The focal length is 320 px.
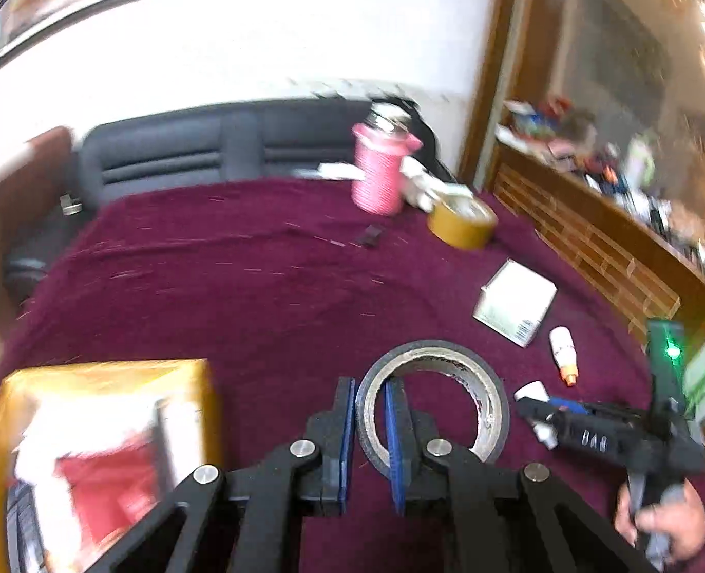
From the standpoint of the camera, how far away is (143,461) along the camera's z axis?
0.161m

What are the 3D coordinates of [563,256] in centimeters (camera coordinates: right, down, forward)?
(76.1, -12.1, 95.6)

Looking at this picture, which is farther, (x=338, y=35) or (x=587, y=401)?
(x=338, y=35)

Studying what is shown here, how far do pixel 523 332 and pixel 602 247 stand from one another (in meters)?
0.810

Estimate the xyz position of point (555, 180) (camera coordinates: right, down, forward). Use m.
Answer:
(0.752, -0.410, 0.956)

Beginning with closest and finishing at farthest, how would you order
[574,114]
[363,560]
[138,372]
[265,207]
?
[363,560] < [138,372] < [265,207] < [574,114]

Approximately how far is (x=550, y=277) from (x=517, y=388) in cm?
26.1

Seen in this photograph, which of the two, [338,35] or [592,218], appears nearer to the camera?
[592,218]

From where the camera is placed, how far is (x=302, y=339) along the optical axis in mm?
304

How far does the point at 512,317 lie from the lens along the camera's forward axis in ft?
1.048

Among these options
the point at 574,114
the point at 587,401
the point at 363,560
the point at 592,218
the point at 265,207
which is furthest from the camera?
the point at 574,114

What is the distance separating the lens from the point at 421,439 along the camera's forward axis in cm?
8.2

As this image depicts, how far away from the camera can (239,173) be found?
1.279 metres

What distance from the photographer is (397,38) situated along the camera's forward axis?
129.9cm

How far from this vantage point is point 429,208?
576mm

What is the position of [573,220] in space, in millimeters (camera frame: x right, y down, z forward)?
(773, -245, 895)

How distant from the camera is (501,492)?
0.188 feet

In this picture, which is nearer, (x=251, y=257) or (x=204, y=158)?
(x=251, y=257)

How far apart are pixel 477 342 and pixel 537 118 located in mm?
1164

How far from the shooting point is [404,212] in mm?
562

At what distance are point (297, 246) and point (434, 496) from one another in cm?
40.0

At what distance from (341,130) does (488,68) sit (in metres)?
0.859

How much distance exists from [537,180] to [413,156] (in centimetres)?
61.7
